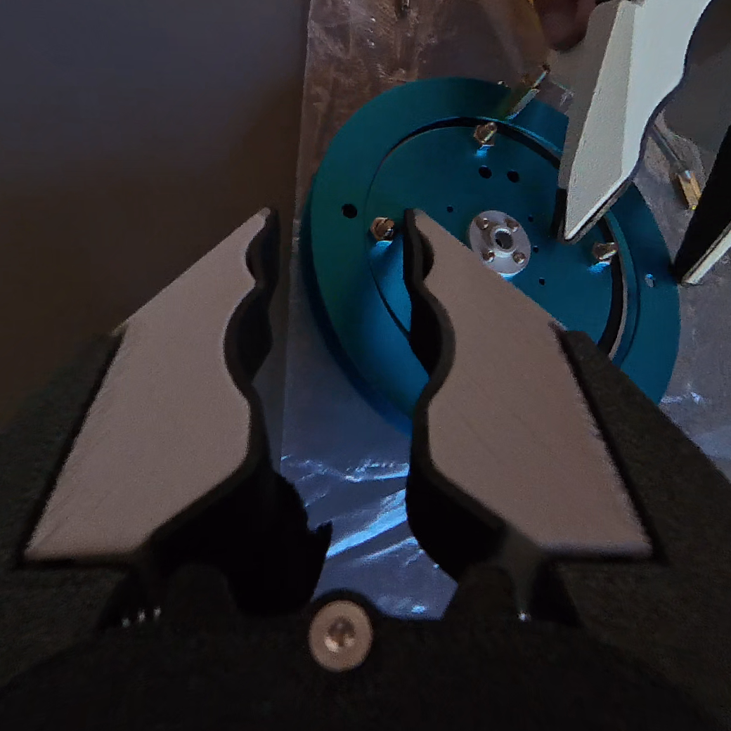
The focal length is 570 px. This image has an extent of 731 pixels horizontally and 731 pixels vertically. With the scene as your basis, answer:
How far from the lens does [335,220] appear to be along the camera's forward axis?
147 millimetres

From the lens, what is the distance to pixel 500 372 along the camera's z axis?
88mm

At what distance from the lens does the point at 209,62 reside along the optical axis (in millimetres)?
170

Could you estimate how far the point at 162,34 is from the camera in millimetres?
166

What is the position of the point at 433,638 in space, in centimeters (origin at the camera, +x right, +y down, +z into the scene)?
(0.6, 2.4, 5.7)

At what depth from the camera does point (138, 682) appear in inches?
2.10

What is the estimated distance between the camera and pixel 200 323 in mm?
94

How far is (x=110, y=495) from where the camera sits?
0.071 m

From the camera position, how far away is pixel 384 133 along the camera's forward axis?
0.158 meters

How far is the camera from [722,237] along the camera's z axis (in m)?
0.167

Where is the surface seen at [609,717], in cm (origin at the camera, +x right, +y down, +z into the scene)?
(2.0, 2.8, 5.3)
